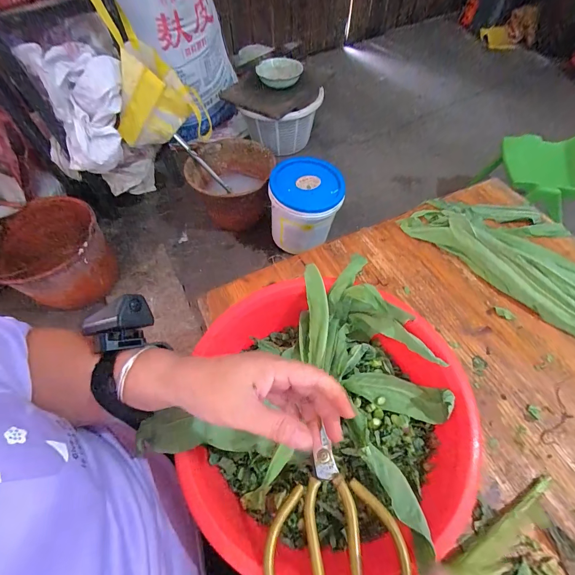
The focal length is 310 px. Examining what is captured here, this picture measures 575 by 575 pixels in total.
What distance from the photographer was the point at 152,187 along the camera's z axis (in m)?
1.242

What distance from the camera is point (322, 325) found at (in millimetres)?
390

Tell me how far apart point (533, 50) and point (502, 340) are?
2272mm

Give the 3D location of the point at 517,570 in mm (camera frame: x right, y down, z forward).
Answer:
(236, 290, 319)

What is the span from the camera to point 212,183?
129.6 cm

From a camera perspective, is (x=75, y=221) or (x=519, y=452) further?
(x=75, y=221)

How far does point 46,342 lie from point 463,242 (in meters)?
0.581

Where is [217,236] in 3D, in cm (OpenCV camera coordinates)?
(-29.0, -21.2, 128.6)

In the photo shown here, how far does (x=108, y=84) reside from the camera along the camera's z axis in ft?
2.915

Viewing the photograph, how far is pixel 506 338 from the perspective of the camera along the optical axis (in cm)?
45.9

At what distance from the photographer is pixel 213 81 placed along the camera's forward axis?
5.246 ft

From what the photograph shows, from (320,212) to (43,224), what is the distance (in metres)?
0.884

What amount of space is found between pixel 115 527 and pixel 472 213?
0.672 m

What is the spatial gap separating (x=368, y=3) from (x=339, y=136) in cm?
102.8

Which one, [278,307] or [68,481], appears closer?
[68,481]

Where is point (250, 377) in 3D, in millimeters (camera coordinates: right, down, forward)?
(-27, 66, 230)

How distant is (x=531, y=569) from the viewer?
0.321m

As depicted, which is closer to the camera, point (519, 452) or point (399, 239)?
point (519, 452)

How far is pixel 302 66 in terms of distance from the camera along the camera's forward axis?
60.93 inches

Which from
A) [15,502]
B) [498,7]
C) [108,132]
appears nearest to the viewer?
[15,502]

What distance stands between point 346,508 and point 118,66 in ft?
3.718

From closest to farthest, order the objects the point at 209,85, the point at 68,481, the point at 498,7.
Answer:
1. the point at 68,481
2. the point at 209,85
3. the point at 498,7

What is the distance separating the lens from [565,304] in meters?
0.454
